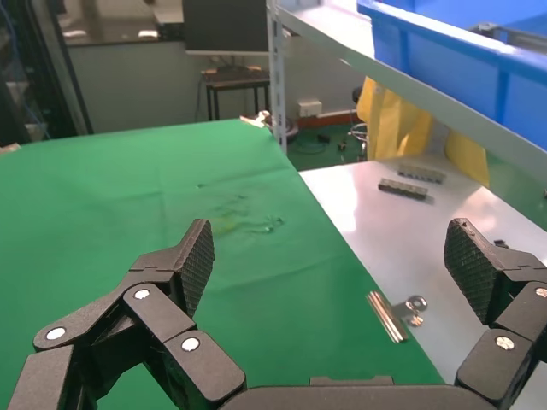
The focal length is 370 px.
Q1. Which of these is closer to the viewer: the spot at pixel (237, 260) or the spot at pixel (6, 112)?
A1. the spot at pixel (237, 260)

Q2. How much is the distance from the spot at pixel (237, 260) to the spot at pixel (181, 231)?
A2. ~11.2 cm

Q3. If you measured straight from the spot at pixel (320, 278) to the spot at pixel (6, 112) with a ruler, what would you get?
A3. ~153.0 cm

